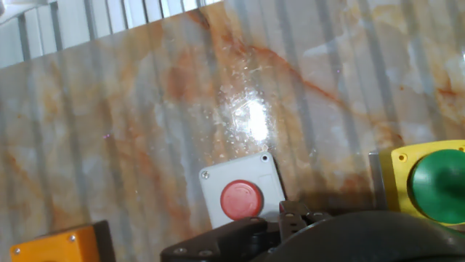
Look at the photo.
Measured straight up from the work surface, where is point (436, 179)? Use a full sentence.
Measured up from the work surface, point (436, 179) is at 8.7 cm.
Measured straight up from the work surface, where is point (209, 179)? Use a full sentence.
Measured up from the work surface, point (209, 179) is at 6.8 cm.
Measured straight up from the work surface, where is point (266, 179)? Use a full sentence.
Measured up from the work surface, point (266, 179) is at 6.9 cm.
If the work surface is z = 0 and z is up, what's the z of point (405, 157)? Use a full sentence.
Relative to the work surface, the height of point (405, 157) is 6.6 cm.
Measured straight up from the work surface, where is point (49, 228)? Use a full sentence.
Point (49, 228) is 0.0 cm above the work surface.
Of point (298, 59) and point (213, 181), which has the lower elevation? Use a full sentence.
The one that's lower is point (298, 59).
